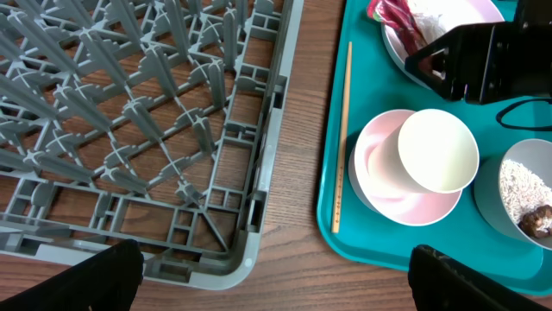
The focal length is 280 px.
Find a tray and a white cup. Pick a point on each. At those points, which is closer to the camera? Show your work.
Tray: at (373, 241), depth ≈ 30.6 cm
White cup: at (424, 160), depth ≈ 24.0 cm
Compare the depths: 24.0 < 30.6
Closer: white cup
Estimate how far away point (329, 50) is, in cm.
35.9
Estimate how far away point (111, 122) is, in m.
0.272
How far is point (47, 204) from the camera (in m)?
0.251
